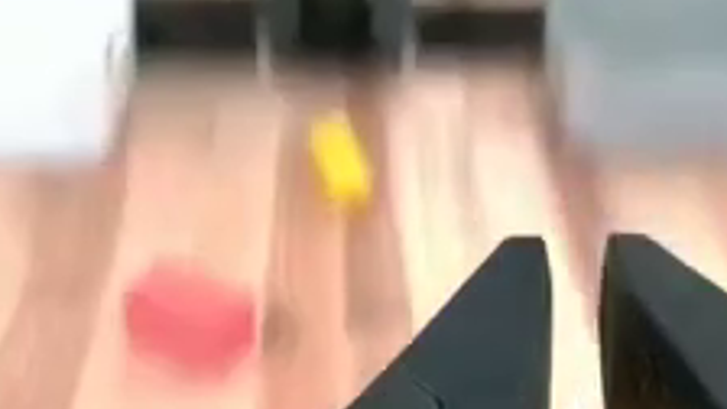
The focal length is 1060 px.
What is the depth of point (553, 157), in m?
0.71
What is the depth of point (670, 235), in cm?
64.7
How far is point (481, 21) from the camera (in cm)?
84.8
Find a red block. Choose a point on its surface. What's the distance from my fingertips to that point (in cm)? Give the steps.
Where the fingertips would meet: at (581, 283), depth ≈ 10.9 cm
Red block: at (186, 309), depth ≈ 52.6 cm
Ahead = object depth - fingertip depth = 52.6 - 10.9 = 41.7 cm
Right of the fingertips ≈ -15.6 cm
Down from the fingertips ≈ 8.5 cm
Straight-line distance = √(ahead² + right² + down²) = √(41.7² + (-15.6)² + 8.5²) = 45.3 cm
